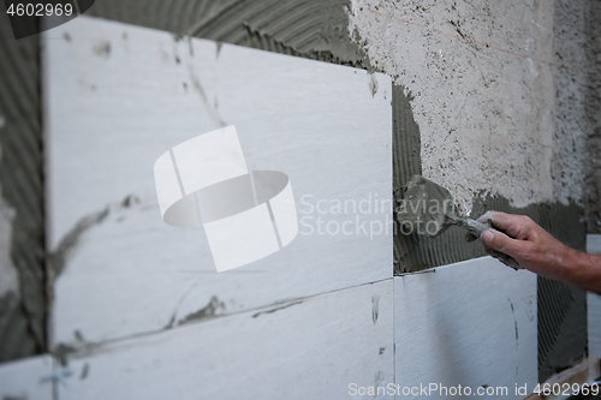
Estimate the trowel's real width, not how big it looks in the image.
=> 9.4 cm
Which has the larger distance to the camera, the trowel or the white ceramic tile at pixel (172, 113)?
=> The trowel
What's the distance between the white ceramic tile at pixel (172, 113) and the trowel at pixel (439, 215)?
=> 57.4 cm
